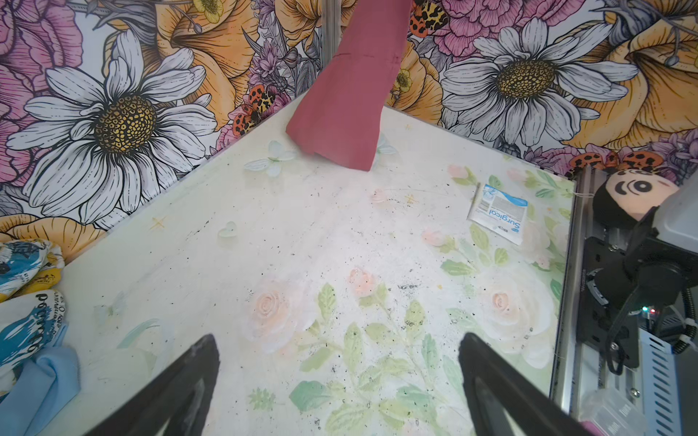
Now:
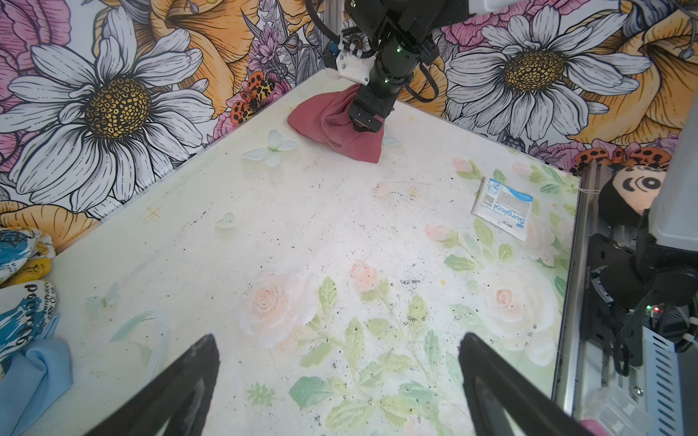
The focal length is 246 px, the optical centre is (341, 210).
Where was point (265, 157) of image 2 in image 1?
[266, 167]
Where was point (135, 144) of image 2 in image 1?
[141, 158]
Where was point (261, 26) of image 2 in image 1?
[261, 43]
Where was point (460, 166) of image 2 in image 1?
[456, 172]
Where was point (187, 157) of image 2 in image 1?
[190, 168]
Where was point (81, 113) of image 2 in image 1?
[91, 130]
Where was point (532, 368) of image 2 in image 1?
[529, 370]
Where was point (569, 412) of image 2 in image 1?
[567, 414]
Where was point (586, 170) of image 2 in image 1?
[581, 174]
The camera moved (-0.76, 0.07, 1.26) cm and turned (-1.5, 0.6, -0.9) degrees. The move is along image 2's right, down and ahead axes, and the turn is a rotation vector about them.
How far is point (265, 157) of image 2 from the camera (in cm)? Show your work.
Match in image 1: (266, 167)
Lens distortion: small
With the camera's turn undone = (266, 167) rotated by (1.5, -0.6, 0.9) degrees = (264, 159)
Disparity in y = 159 - 157 = 2 px, too small to triangulate
Estimated depth: about 53.2 cm
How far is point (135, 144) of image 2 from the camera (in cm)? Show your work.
Match in image 1: (141, 158)
Lens distortion: small
With the camera's turn undone = (141, 158) rotated by (1.5, -0.6, 0.9) degrees = (136, 148)
Disparity in y = 148 - 144 = 4 px, too small to triangulate
Estimated depth: about 44.5 cm
